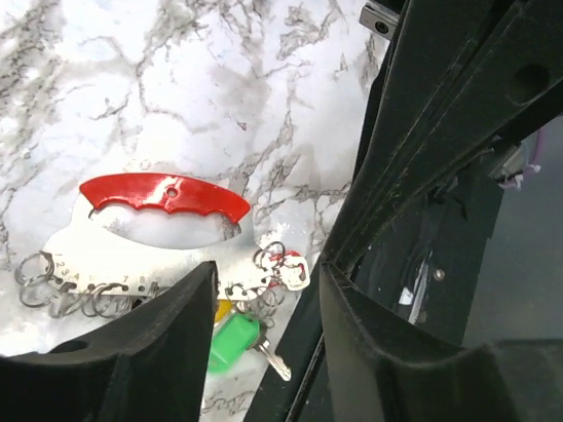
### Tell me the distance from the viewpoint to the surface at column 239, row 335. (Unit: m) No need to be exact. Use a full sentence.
The surface at column 239, row 335 is at a depth of 0.28 meters.

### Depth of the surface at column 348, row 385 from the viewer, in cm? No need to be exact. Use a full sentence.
From where the picture was taken, the surface at column 348, row 385 is about 9 centimeters away.

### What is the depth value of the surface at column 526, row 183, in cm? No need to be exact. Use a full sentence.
The camera is separated from the surface at column 526, row 183 by 46 centimeters.

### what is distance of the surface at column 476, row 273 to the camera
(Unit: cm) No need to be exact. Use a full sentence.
From where the picture was taken, the surface at column 476, row 273 is about 39 centimeters away.

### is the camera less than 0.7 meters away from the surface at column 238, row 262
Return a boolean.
True

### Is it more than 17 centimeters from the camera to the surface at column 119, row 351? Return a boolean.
False

